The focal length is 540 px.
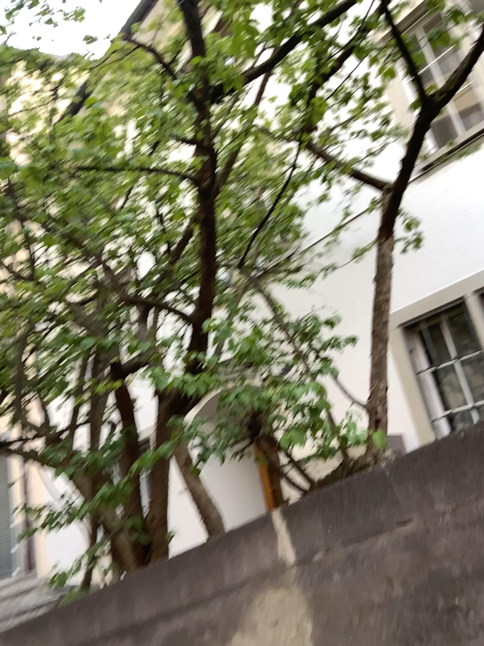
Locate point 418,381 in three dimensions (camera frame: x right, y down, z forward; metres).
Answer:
(1.56, 0.53, 4.79)

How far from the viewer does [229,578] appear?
1.52m

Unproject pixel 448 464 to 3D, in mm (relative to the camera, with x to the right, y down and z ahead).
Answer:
(469, 326, 1231)

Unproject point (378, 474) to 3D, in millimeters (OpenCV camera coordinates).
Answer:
(331, 375, 1322)

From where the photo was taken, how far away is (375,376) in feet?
6.25

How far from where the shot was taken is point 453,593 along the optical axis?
117cm

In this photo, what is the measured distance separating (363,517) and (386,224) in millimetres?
1148

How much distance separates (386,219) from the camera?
6.68 ft

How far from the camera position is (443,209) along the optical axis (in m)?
4.59

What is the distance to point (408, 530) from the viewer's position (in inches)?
49.5

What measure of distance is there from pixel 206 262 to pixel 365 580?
4.02 ft

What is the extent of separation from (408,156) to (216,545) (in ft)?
4.53

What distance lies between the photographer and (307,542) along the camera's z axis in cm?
140

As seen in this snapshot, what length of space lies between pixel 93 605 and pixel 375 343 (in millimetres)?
1350

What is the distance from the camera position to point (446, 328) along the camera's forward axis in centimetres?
459

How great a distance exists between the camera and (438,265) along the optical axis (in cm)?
457

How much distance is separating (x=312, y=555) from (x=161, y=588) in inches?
21.8
